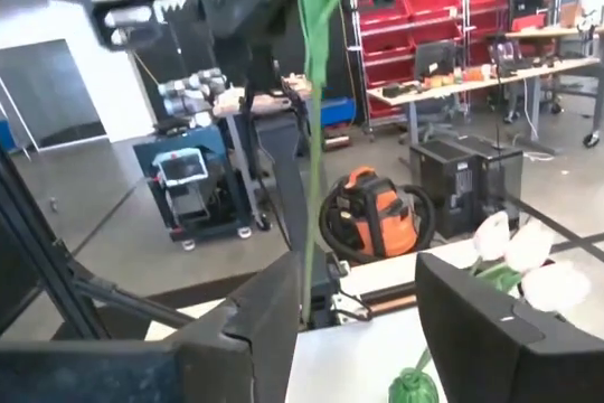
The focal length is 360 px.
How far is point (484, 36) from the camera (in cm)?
362.1
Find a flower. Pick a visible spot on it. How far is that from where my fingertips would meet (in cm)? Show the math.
Where the fingertips would meet: pixel (360, 264), depth ≈ 10.9 cm
Flower: pixel (556, 286), depth ≈ 28.5 cm
Forward = object depth - fingertip depth = 28.5 - 10.9 = 17.6 cm
Right of the fingertips ≈ 17.3 cm
Down from the fingertips ≈ 4.7 cm
Total distance = √(forward² + right² + down²) = √(17.6² + 17.3² + 4.7²) = 25.1 cm
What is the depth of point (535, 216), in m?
2.405
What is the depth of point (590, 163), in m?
2.942
